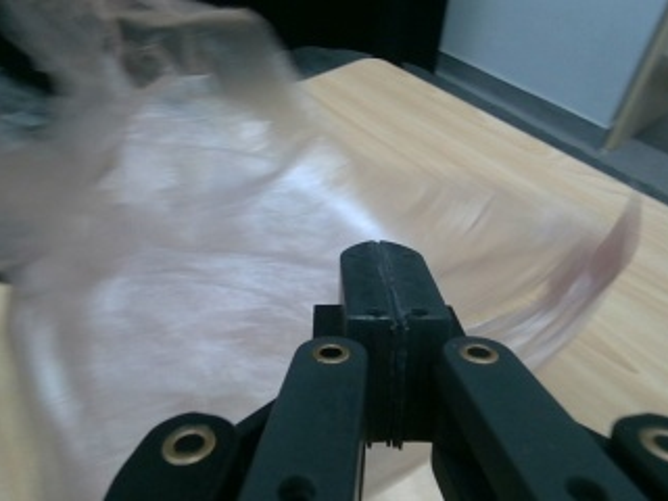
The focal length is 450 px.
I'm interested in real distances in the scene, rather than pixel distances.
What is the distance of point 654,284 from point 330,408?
392 millimetres

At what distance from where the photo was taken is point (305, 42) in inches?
67.64

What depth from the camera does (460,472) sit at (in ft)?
0.217

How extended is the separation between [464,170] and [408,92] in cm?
16.4

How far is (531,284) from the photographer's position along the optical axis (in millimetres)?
352

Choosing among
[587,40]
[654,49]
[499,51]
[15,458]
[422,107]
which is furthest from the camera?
[499,51]

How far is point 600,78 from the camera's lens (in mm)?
1370

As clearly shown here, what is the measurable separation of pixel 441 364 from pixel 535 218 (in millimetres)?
378

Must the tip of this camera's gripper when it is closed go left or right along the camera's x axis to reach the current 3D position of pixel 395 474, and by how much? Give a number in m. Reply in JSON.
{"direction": "right", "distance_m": 0.026}

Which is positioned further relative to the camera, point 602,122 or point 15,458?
point 602,122

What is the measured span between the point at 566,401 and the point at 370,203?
227 mm

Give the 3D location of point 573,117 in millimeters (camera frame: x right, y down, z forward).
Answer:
(793, -440, 1491)

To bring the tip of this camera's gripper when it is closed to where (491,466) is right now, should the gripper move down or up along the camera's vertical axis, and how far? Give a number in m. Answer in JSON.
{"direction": "down", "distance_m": 0.018}

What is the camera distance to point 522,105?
1599 mm

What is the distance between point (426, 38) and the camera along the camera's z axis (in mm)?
1451

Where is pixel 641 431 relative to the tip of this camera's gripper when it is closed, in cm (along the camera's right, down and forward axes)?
(2.9, 1.4, -5.7)

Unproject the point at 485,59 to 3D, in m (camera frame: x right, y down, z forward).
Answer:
(0.552, -0.697, 1.644)

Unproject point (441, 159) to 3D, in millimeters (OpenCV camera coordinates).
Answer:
(113, -95, 474)

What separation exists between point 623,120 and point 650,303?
51.07 inches

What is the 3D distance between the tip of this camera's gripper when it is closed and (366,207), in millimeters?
312

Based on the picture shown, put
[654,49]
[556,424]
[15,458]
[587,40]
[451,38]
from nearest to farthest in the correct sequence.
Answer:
[556,424] < [15,458] < [654,49] < [587,40] < [451,38]

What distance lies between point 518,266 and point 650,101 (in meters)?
1.424

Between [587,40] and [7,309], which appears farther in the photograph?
[587,40]

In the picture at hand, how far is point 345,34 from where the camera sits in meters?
1.651

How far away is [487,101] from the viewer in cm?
165.1

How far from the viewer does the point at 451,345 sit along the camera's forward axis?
0.242ft

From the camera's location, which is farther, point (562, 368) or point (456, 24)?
point (456, 24)
